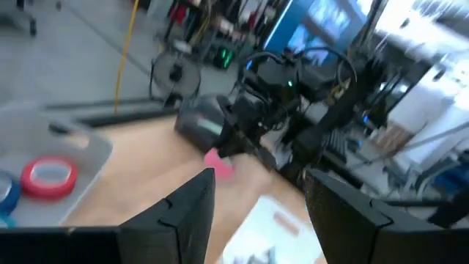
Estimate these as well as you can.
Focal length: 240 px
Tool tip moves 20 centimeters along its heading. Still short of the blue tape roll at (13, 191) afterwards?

No.

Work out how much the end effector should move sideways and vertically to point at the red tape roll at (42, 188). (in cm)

Left 25.7 centimeters, down 11.1 centimeters.

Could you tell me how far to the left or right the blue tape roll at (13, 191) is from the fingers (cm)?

Left 27.1 centimeters.

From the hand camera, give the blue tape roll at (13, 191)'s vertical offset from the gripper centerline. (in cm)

Down 10.1 centimeters.

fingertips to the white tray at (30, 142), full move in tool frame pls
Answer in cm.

Left 30.9 centimeters, down 7.2 centimeters, forward 21.8 centimeters.

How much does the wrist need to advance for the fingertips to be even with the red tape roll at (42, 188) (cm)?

16.0 centimeters.

